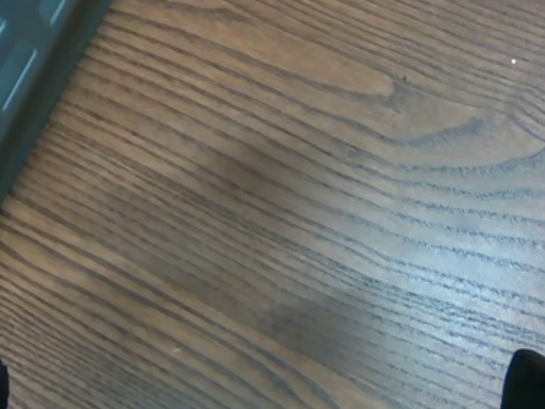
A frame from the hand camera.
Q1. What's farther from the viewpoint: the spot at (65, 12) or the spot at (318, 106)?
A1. the spot at (318, 106)

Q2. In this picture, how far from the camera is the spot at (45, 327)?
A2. 0.203 m

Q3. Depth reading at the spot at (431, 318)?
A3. 0.195 m

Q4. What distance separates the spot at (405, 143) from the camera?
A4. 0.207 m

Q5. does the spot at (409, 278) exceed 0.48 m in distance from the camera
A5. no

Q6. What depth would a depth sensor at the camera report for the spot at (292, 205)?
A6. 0.205 m

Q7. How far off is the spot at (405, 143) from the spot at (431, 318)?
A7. 0.075 m

